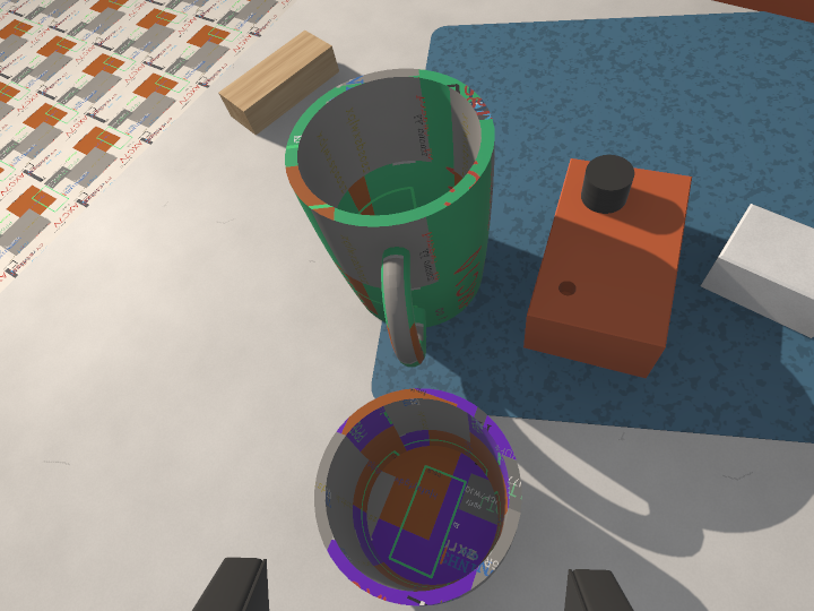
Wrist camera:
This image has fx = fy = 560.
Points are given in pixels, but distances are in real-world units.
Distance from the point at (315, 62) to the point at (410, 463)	25 cm
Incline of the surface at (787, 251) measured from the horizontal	0 degrees
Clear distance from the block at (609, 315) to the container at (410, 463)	5 cm
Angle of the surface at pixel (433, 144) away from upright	3 degrees
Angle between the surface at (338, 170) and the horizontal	87 degrees
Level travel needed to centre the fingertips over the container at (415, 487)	3 cm
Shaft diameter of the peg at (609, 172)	2 cm
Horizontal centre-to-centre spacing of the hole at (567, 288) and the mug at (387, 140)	7 cm
